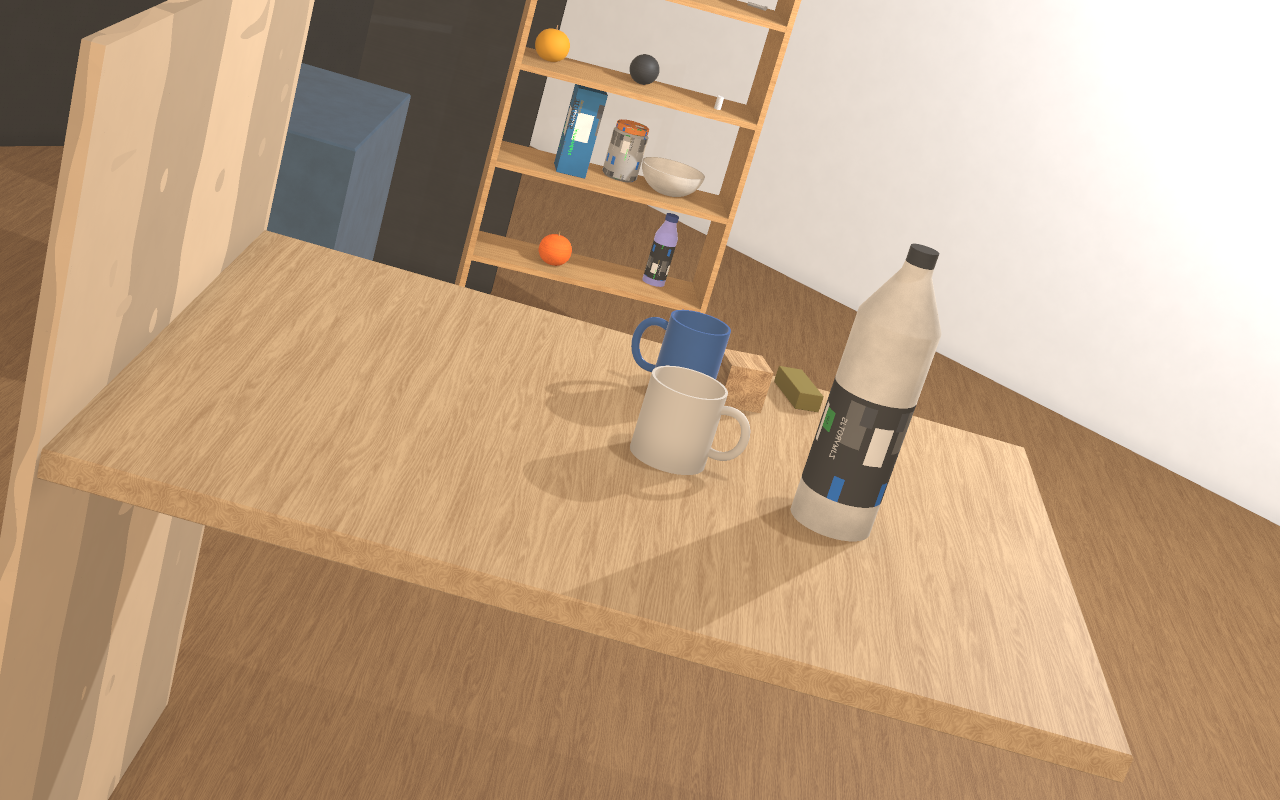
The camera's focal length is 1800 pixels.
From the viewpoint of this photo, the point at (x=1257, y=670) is 3.67 m away.
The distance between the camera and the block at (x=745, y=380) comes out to 2.12 m.
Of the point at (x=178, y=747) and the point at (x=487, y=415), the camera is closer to the point at (x=487, y=415).
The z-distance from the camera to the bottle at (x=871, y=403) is 1.81 m.
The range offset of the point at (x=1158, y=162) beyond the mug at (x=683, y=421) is 2.74 m.
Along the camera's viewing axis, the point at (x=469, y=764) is 2.59 m out.
